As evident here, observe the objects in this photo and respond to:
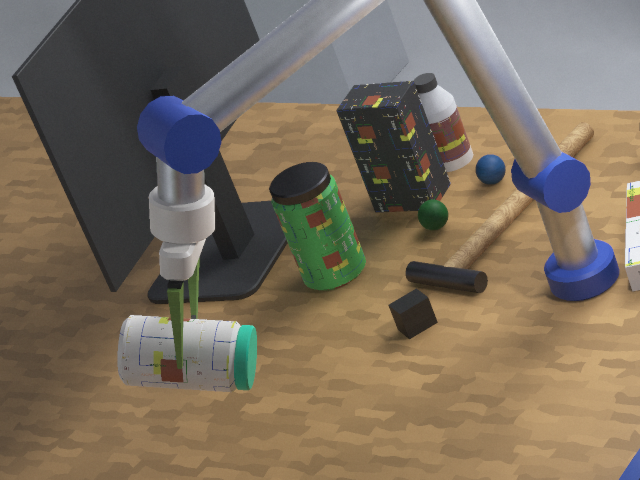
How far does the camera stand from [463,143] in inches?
123.58

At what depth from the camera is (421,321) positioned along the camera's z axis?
2843 mm

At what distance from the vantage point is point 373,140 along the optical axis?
304.8cm

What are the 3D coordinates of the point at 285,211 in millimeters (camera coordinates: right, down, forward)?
(-43, -36, 2939)

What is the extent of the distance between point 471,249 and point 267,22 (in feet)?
7.061

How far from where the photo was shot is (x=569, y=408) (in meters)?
2.622

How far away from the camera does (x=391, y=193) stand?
10.142ft

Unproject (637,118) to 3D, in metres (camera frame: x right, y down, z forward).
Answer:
(0.420, -0.161, 3.101)

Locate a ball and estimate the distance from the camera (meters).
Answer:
[433,215], 3.010 meters

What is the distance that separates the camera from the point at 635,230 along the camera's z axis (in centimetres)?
281.0

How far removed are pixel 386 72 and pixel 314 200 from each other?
7.206 ft

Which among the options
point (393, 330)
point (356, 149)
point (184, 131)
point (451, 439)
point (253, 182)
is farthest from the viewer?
point (253, 182)

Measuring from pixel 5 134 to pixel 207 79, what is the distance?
680 mm

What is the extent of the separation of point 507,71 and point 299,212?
40.6cm

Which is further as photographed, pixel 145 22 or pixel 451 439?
pixel 145 22

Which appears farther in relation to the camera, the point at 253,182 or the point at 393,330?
the point at 253,182

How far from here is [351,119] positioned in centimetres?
304.2

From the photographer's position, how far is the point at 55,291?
3237mm
